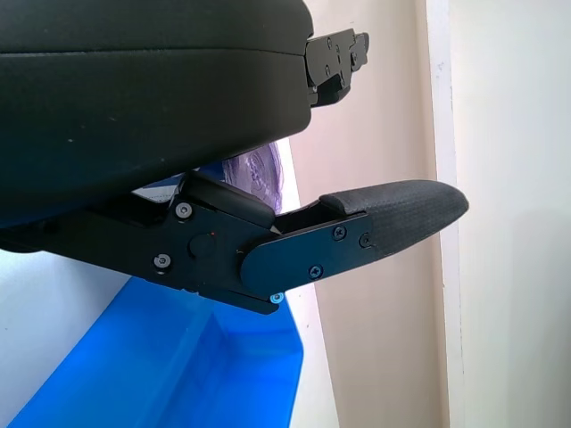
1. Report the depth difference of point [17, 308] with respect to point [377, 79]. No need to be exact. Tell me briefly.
-424 millimeters, approximately.
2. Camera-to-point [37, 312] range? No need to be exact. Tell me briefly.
Depth: 170 millimeters.
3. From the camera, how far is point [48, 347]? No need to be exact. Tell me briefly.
Somewhere near 175 millimeters.
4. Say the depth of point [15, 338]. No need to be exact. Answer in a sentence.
It's 161 millimeters away.
